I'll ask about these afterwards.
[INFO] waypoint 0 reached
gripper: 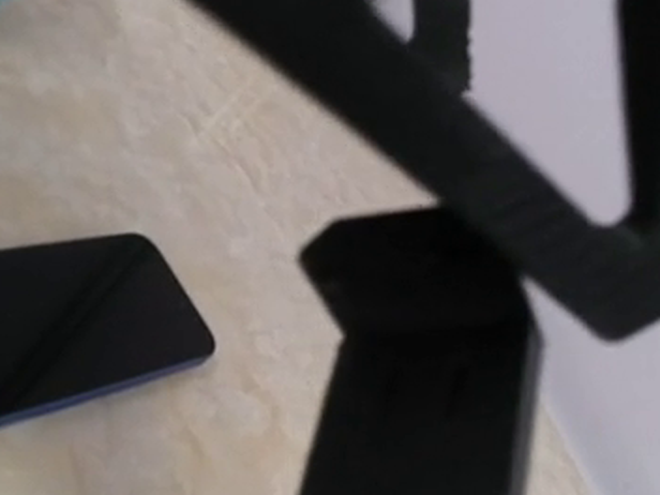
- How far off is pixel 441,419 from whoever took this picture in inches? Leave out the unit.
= 4.5
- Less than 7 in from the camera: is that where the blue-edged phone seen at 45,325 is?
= nope
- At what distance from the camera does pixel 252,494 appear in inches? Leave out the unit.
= 15.9
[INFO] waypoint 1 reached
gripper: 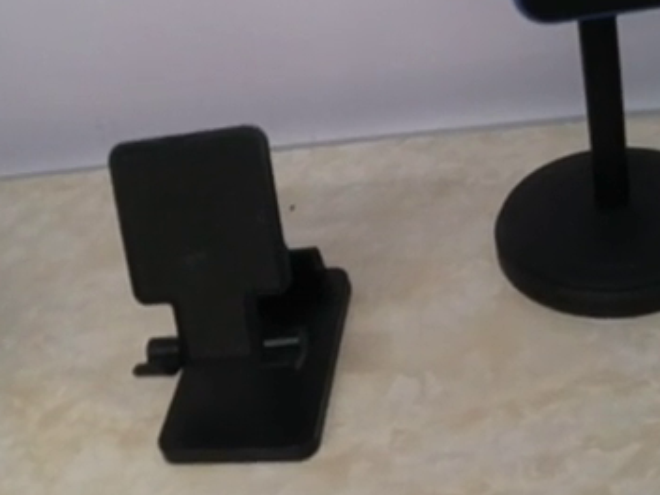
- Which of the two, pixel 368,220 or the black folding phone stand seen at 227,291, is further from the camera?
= pixel 368,220
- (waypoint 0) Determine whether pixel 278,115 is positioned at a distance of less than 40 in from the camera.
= yep
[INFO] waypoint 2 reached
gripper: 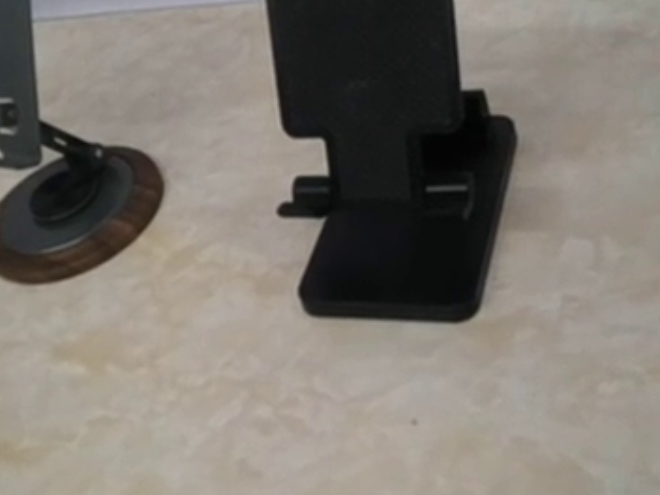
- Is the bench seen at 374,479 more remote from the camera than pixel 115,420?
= nope
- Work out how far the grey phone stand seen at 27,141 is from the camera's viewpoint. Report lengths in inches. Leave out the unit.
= 15.4
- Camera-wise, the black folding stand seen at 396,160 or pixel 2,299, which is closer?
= black folding stand seen at 396,160
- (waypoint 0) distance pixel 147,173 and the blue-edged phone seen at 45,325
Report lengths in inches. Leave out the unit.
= 5.9
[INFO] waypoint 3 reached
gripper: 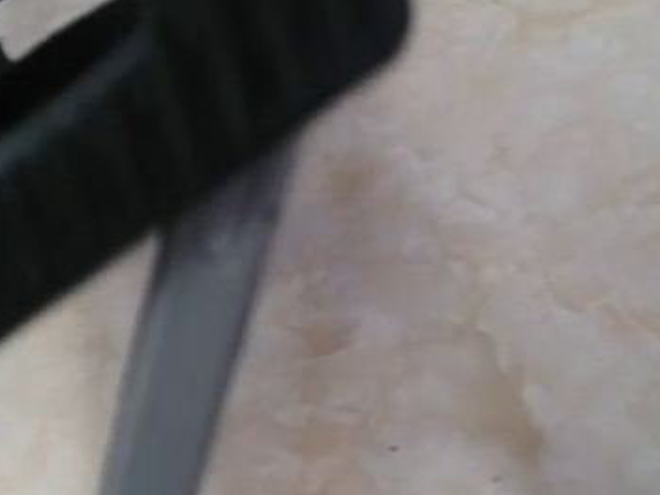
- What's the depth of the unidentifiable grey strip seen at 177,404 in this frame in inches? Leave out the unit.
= 2.6
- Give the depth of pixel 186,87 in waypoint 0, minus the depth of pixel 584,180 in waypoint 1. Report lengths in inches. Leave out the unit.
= 5.2
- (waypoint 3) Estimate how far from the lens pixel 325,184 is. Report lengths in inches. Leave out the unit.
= 14.1
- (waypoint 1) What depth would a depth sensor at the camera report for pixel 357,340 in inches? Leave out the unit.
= 17.1
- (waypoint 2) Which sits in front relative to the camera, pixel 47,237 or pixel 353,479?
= pixel 353,479
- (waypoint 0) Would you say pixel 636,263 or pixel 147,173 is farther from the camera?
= pixel 147,173
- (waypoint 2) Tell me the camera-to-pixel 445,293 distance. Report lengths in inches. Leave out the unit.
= 13.7
